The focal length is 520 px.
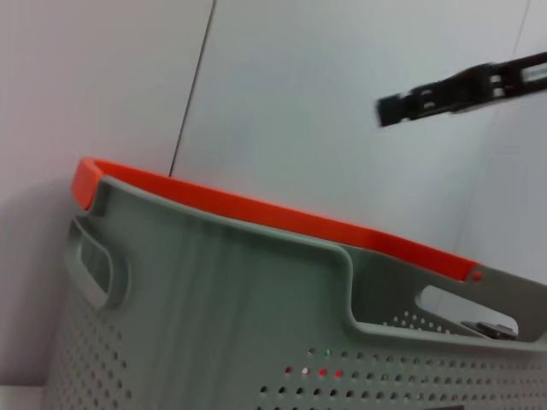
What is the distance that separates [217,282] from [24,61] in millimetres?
284

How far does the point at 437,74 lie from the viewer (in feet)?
1.994

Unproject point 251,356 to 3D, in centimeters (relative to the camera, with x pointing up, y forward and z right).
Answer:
(-6.8, 23.9, -0.8)

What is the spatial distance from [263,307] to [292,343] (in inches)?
1.03

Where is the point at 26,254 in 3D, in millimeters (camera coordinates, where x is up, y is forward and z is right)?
(-38, 435, -200)

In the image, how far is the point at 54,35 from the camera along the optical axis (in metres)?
0.412

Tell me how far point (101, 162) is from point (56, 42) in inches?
3.94

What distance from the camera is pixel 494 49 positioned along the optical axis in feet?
2.116

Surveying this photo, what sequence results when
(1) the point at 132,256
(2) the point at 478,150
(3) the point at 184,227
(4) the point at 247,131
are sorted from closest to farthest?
1. (3) the point at 184,227
2. (1) the point at 132,256
3. (4) the point at 247,131
4. (2) the point at 478,150

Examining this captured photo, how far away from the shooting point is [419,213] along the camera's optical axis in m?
0.641

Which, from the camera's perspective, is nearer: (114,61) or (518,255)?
(114,61)

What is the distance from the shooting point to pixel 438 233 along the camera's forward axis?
66.5cm

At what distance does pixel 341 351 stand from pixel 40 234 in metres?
0.290

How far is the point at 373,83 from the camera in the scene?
0.567m

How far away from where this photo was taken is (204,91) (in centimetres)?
47.8

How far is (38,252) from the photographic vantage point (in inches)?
17.28

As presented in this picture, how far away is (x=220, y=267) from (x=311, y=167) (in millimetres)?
337

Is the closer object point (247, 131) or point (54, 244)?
point (54, 244)

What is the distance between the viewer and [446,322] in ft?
1.706

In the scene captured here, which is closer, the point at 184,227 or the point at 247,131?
the point at 184,227

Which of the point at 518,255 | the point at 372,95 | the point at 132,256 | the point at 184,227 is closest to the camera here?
the point at 184,227

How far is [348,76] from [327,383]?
370mm

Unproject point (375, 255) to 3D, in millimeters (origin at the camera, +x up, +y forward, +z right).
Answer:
(-53, 584, 120)
